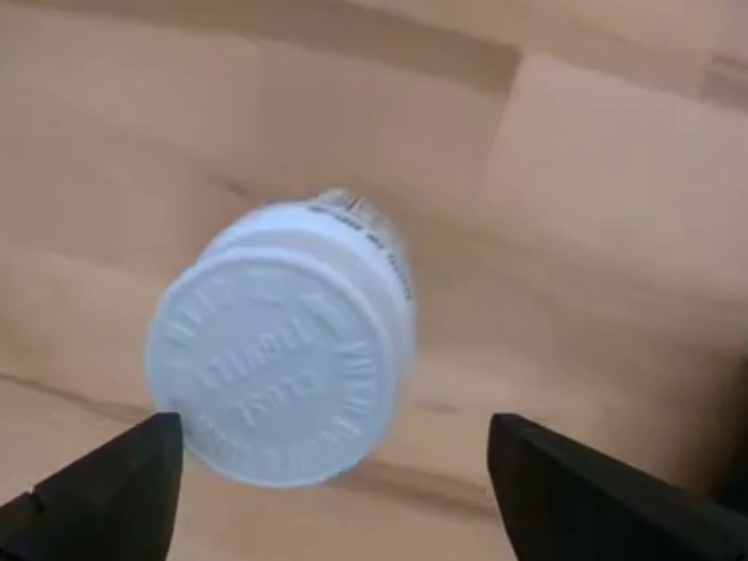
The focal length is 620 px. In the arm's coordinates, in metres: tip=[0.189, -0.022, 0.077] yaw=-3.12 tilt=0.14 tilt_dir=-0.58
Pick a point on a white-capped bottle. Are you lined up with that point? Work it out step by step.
White-capped bottle: at (283, 344)
Spot straight below the gripper: (343, 437)
Offset right in the image ≈ -0.011 m
Offset up in the image ≈ 0.017 m
Image right, in the arm's axes = (cos(yaw), sin(yaw)) = (cos(-3.12), sin(-3.12)) = (-1.000, -0.022)
Image up, in the arm's axes = (-sin(yaw), cos(yaw)) = (0.022, -1.000)
Move = offset right × image right + offset up × image up = -0.011 × (-1.000, -0.022) + 0.017 × (0.022, -1.000) = (0.011, -0.017) m
New position = tip + move = (0.189, -0.022) + (0.011, -0.017) = (0.200, -0.039) m
Length of the move = √(0.011² + (-0.017)²) = 0.02025 m
Lined up (within 0.02 m)? 0.02025 ≥ 0.02, so no
